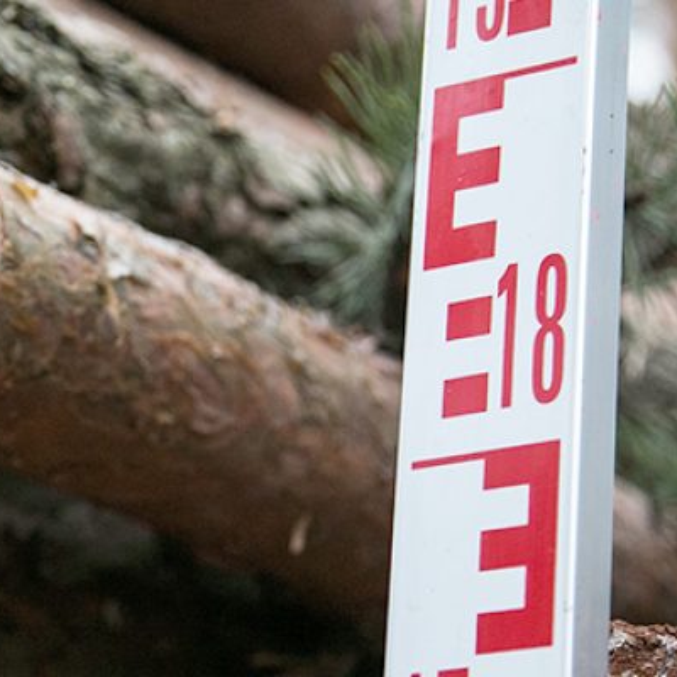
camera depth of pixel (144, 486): 0.97 metres.
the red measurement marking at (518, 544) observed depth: 0.74 metres.
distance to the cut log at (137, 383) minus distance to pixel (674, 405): -0.32 metres.
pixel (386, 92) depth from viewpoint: 1.09 metres.
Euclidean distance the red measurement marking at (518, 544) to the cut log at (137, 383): 0.21 metres.
